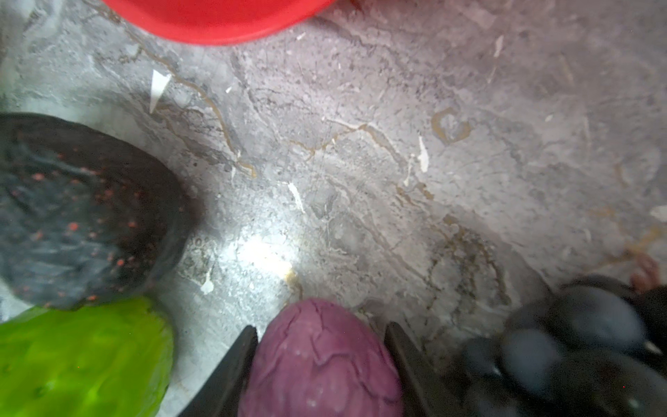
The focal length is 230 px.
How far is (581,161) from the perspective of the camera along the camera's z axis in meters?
0.083

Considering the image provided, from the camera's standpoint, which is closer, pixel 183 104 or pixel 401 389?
pixel 401 389

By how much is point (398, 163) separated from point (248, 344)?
0.280 feet

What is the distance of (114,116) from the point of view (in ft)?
0.395

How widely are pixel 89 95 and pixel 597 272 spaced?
23.9cm

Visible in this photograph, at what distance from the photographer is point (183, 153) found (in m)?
0.115

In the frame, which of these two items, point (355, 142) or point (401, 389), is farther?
point (355, 142)

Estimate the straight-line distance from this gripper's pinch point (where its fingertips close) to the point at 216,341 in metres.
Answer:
0.067

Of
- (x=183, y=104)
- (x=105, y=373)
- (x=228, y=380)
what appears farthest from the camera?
(x=183, y=104)

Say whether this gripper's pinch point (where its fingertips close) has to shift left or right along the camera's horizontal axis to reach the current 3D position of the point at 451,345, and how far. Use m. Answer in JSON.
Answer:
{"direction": "right", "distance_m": 0.056}

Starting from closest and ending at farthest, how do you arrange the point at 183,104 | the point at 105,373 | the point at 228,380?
the point at 228,380 → the point at 105,373 → the point at 183,104

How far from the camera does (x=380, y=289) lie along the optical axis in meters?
0.104

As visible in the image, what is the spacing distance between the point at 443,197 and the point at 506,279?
0.040 metres

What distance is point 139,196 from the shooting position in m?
0.084

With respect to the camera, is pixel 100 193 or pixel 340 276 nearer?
pixel 100 193

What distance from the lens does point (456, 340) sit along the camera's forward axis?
100 mm

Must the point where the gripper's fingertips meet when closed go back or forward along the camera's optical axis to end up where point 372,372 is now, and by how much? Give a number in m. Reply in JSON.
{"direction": "back", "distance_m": 0.025}

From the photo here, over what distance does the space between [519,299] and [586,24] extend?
9.3 centimetres

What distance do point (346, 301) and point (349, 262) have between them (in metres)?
0.018

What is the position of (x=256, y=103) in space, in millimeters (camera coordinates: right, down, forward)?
(-29, -43, 104)

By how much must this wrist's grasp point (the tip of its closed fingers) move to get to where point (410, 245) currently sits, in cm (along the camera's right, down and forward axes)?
(3.7, -3.5, 0.4)

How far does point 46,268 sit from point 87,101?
95mm

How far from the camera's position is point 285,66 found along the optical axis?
0.327ft

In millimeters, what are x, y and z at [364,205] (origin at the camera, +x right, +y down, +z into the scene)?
(19, 0, 101)

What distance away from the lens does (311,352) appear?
0.233 ft

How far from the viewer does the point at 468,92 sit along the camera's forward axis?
87 mm

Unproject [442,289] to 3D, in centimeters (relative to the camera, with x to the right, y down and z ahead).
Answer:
(5.2, 3.3, 9.8)
